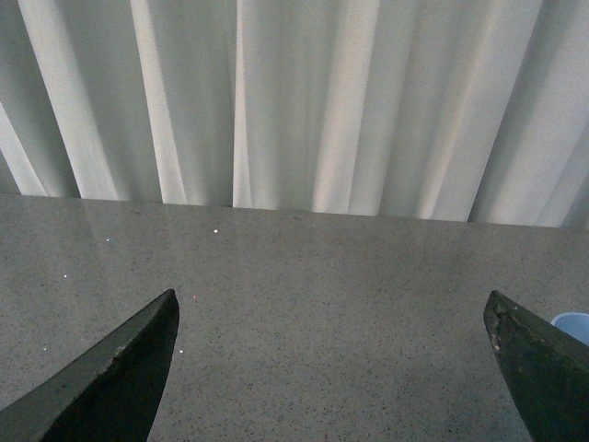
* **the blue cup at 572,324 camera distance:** 34.2 cm
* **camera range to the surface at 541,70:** 53.2 cm
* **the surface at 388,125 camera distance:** 58.9 cm
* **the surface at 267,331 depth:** 44.0 cm
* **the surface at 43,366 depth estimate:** 38.6 cm
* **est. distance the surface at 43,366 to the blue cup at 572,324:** 53.3 cm
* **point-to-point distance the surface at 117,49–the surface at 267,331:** 48.5 cm
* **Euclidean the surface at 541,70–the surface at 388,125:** 22.8 cm
